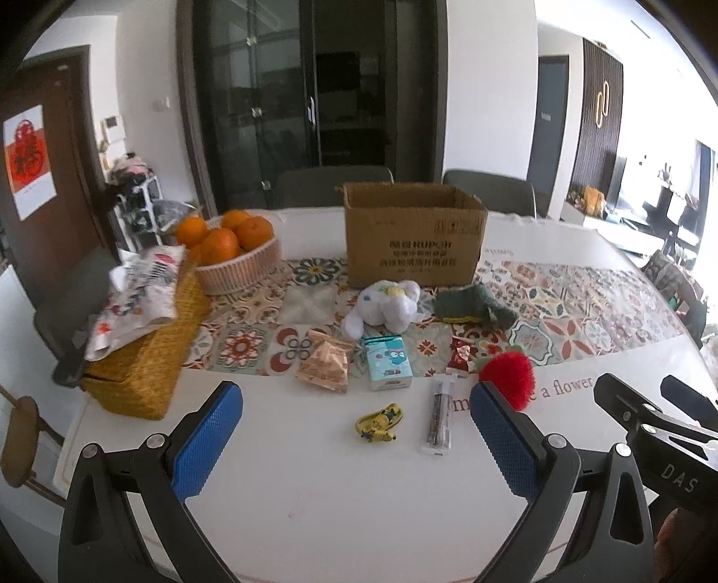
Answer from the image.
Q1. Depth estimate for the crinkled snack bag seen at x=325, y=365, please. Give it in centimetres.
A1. 33.8 cm.

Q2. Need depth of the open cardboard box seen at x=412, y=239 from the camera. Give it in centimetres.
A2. 41.9 cm.

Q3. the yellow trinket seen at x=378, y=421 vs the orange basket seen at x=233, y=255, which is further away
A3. The orange basket.

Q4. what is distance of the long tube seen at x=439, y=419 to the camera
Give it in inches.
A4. 11.2 in.

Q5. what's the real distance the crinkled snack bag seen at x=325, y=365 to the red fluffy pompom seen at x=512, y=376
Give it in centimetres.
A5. 23.1 cm.

